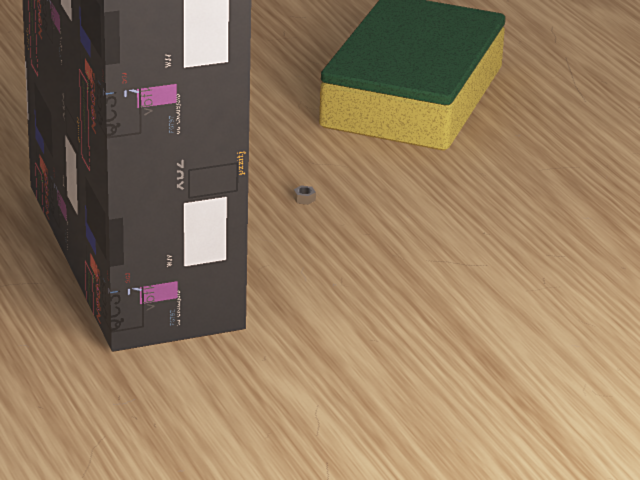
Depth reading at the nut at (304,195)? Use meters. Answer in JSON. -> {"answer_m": 1.037}
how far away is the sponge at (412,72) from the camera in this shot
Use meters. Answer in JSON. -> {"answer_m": 1.095}
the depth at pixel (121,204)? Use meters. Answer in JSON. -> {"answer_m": 0.887}
